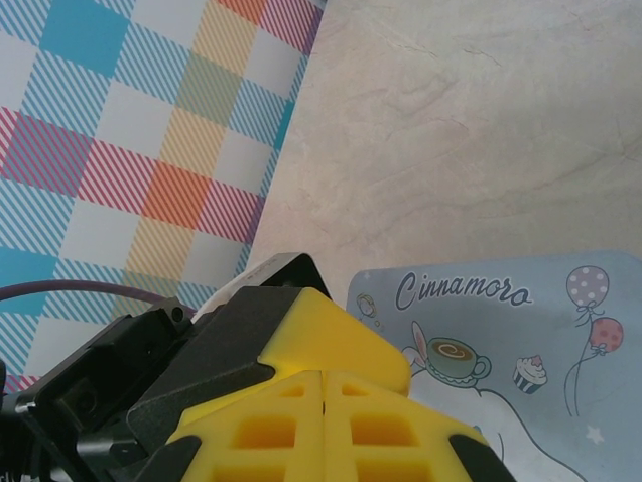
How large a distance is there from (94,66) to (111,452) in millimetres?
595

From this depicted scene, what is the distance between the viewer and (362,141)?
17.75 inches

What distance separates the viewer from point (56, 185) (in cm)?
53.9

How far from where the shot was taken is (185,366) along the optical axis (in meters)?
0.104

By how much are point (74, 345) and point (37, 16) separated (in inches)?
17.71

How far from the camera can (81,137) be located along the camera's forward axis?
546mm

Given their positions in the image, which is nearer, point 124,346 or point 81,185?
point 124,346

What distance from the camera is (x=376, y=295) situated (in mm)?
258

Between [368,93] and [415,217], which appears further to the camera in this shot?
[368,93]

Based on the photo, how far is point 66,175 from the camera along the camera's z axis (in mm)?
544

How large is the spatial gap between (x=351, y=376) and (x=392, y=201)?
31.2cm

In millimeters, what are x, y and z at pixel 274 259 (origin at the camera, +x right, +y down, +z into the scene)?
(-26, 10, 223)

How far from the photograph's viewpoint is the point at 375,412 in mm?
71

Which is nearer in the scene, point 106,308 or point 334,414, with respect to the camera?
point 334,414

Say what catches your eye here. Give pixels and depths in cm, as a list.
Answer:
- tin (503, 322): 18.4 cm

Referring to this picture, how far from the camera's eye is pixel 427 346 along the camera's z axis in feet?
0.707

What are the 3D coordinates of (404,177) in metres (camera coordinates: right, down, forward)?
(0.079, -0.060, 0.378)

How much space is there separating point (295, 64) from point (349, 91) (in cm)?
24.3
